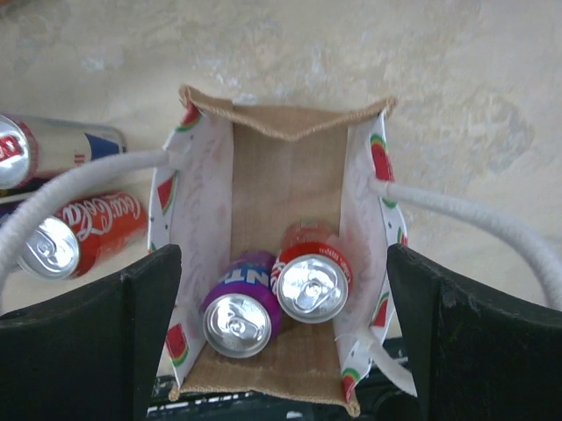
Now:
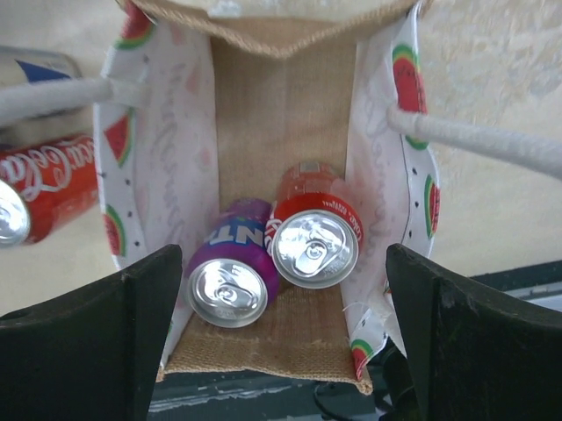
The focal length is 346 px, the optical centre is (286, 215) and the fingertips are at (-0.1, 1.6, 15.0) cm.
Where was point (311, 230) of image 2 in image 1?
[309, 272]
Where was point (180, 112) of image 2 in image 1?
[207, 175]
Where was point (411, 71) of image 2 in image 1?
[382, 152]
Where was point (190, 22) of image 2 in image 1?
[229, 116]
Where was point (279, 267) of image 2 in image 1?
[282, 303]
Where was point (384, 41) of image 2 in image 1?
[365, 130]
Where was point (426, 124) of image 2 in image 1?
[393, 188]
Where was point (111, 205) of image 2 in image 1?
[154, 244]
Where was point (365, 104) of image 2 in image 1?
[354, 174]
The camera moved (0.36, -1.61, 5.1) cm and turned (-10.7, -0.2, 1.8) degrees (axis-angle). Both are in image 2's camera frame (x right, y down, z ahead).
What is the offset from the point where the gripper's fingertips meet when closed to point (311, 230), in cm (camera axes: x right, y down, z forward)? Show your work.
Same point in image 1: (309, 272)
Lens distortion: small
Corrected for the turn = (309, 272) rotated by (10.7, 0.2, -1.8) degrees = (311, 206)
Disparity in y = 206 - 230 = -24 px
Pixels from centre = 206 - 215 = -9 px
Depth = (focal length * move down - pixels from centre * move ahead) / disparity = (346 * (-1.61) - (-9) * 5.1) / (-24) = (-557.06 - (-45.9)) / (-24) = -511.16 / (-24) = 21.3 cm
Right of the camera = (x - centre x) * depth / focal length = (311 - 286) * 21.3 / 346 = 1.5 cm
Down from the camera = (y - centre y) * depth / focal length = (230 - 215) * 21.3 / 346 = 0.9 cm
From the fingertips = (right, down, depth) - fingertips = (1.5, 0.9, 21.3) - (-0.1, 1.6, 15.0) = (1.6, -0.7, 6.3) cm
Between the fingers? no
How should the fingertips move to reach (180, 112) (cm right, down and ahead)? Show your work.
Same point in image 1: (207, 175)
Lens distortion: small
Corrected for the turn = (207, 175) rotated by (10.7, 0.2, -1.8) degrees = (203, 110)
Disparity in x = 203 - 180 = 23 px
Pixels from centre = 203 - 286 = -83 px
Depth = (focal length * move right - pixels from centre * move ahead) / disparity = (346 * 0.36 - (-83) * 5.1) / 23 = (124.56 - (-423.3)) / 23 = 547.86 / 23 = 23.8 cm
Right of the camera = (x - centre x) * depth / focal length = (180 - 286) * 23.8 / 346 = -7.3 cm
Down from the camera = (y - centre y) * depth / focal length = (112 - 215) * 23.8 / 346 = -7.1 cm
From the fingertips = (right, down, depth) - fingertips = (-7.3, -7.1, 23.8) - (-0.1, 1.6, 15.0) = (-7.2, -8.7, 8.8) cm
Between the fingers? no
